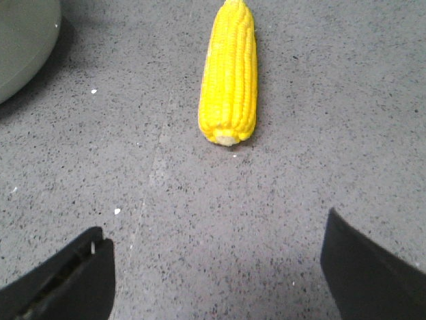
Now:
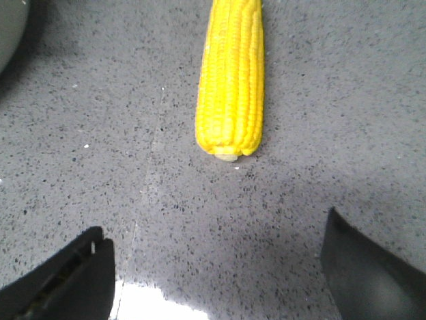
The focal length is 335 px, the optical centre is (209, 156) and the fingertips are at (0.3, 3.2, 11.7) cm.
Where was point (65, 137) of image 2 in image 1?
[83, 131]
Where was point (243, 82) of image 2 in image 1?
[239, 77]
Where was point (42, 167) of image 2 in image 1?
[61, 156]
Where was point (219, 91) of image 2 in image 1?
[219, 84]
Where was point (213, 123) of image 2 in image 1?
[213, 108]
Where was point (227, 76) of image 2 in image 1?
[225, 72]
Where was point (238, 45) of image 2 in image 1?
[235, 50]
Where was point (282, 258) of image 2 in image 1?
[276, 231]
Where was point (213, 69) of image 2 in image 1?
[214, 68]
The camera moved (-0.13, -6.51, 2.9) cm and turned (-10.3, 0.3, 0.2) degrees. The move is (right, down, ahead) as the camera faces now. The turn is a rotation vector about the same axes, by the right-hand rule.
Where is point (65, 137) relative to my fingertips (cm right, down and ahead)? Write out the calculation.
In image 1: (83, 131)
Lens distortion: small
Corrected for the turn = (83, 131) rotated by (10.3, -0.3, -0.2) degrees = (77, 69)
Disparity in y = 69 - 137 = -68 px
Pixels from centre = 69 - 156 = -87 px
Depth = (focal length × move down - pixels from centre × move ahead) / disparity = (335 × (-6.51) - (-87) × 2.9) / (-68) = (-2180.85 - (-252.3)) / (-68) = -1928.55 / (-68) = 28.4 cm
Right of the camera = (x - centre x) × depth / focal length = (65 - 209) × 28.4 / 335 = -12.2 cm
Down from the camera = (y - centre y) × depth / focal length = (137 - 156) × 28.4 / 335 = -1.6 cm
From the fingertips = (right, down, depth) - fingertips = (-12.2, -1.6, 28.4) - (0.3, 3.2, 11.7) = (-12.5, -4.8, 16.7) cm
Between the fingers? no
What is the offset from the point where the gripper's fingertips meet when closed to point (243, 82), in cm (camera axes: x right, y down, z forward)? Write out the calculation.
In image 1: (239, 77)
Lens distortion: small
Corrected for the turn = (239, 77) rotated by (10.3, -0.3, -0.2) degrees = (239, 10)
Disparity in y = 10 - 82 = -72 px
Pixels from centre = 10 - 156 = -146 px
Depth = (focal length × move down - pixels from centre × move ahead) / disparity = (335 × (-6.51) - (-146) × 2.9) / (-72) = (-2180.85 - (-423.4)) / (-72) = -1757.45 / (-72) = 24.4 cm
Right of the camera = (x - centre x) × depth / focal length = (243 - 209) × 24.4 / 335 = 2.5 cm
Down from the camera = (y - centre y) × depth / focal length = (82 - 156) × 24.4 / 335 = -5.4 cm
From the fingertips = (right, down, depth) - fingertips = (2.5, -5.4, 24.4) - (0.3, 3.2, 11.7) = (2.2, -8.6, 12.7) cm
Between the fingers? no
